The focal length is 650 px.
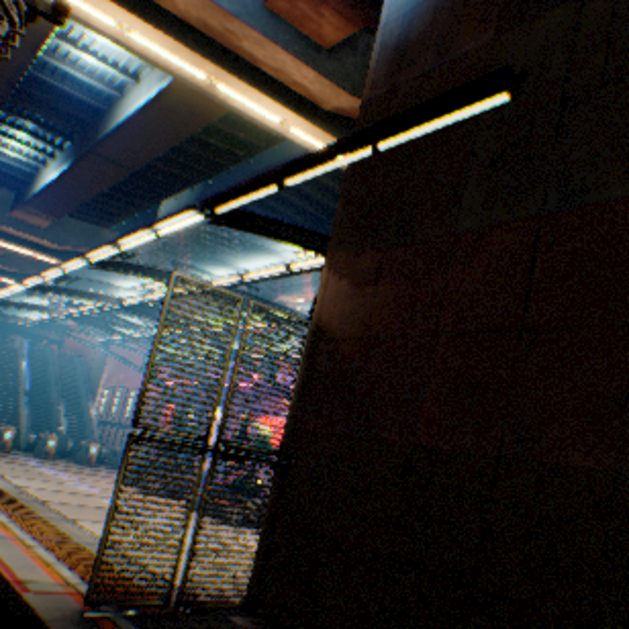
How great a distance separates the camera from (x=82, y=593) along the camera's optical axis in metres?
10.0

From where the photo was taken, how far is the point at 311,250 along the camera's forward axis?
1334 cm

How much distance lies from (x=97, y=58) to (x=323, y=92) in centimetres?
1064

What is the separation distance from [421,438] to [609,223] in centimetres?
351

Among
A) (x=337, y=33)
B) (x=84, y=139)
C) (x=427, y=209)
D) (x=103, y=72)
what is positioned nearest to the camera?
(x=427, y=209)

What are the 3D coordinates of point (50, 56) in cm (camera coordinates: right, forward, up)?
(-943, 2743, 933)

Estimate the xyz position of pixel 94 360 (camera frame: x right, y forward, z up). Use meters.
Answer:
(-15.19, 49.84, -3.62)

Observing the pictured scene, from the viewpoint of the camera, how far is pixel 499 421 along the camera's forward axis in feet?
24.1

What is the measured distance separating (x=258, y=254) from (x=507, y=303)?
34.2 meters

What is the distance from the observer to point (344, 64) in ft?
64.7

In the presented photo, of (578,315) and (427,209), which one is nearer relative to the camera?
(578,315)

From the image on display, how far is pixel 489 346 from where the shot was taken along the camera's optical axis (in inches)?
309

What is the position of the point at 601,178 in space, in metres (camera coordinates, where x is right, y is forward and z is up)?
(3.30, 7.24, 1.54)

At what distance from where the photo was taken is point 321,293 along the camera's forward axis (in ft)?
37.9

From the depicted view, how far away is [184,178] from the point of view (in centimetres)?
3706

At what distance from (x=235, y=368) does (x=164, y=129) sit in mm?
19127

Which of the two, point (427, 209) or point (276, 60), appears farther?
point (276, 60)

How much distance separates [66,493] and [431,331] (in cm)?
1749

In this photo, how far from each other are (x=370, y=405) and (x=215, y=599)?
393cm

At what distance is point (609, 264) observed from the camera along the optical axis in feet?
22.2

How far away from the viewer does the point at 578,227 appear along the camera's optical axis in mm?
7280

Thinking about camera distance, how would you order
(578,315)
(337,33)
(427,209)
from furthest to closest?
(337,33), (427,209), (578,315)

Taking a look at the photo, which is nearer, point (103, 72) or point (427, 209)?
point (427, 209)
